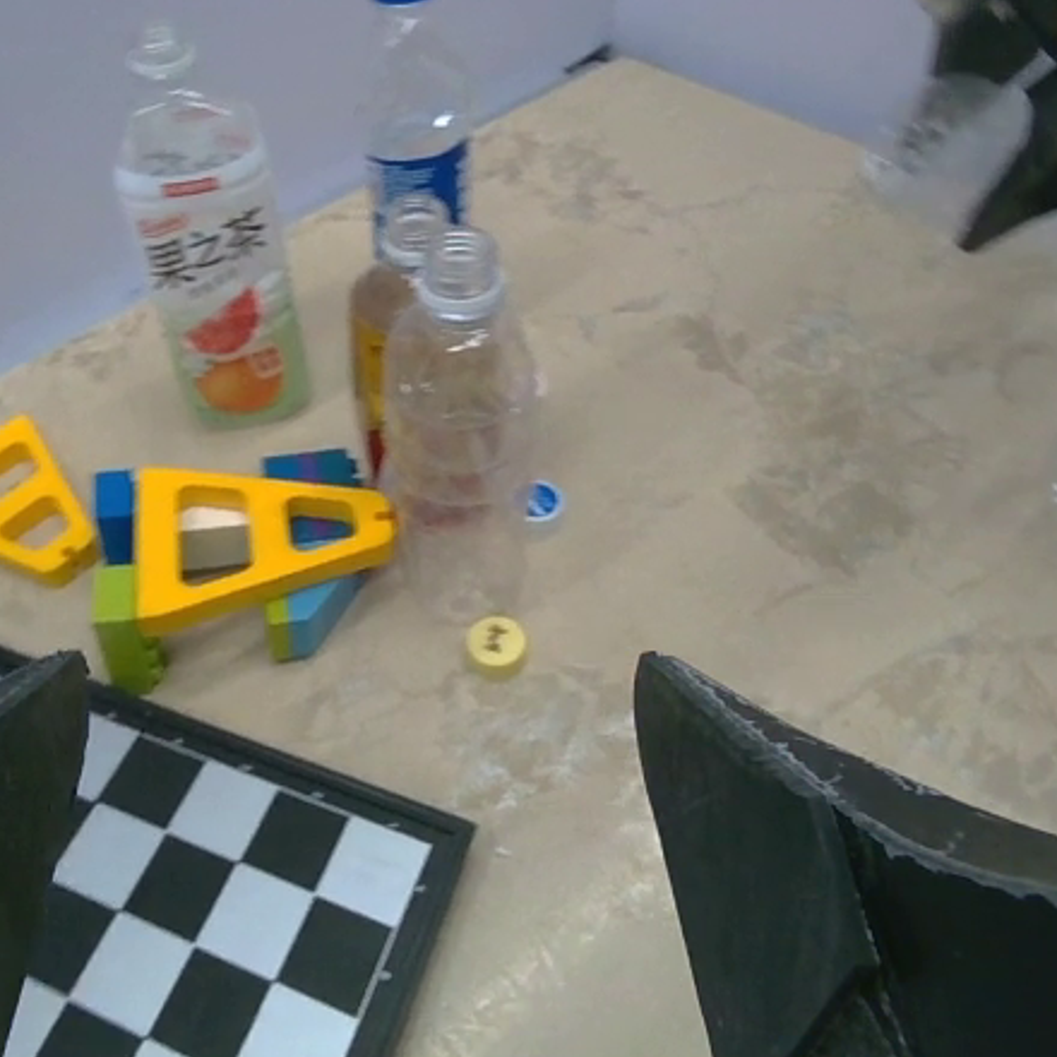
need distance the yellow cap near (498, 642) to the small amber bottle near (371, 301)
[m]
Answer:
0.173
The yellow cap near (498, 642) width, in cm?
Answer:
2.9
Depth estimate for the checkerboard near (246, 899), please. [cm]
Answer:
37.4
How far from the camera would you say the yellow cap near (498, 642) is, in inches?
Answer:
18.0
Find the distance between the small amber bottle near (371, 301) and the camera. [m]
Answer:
0.422
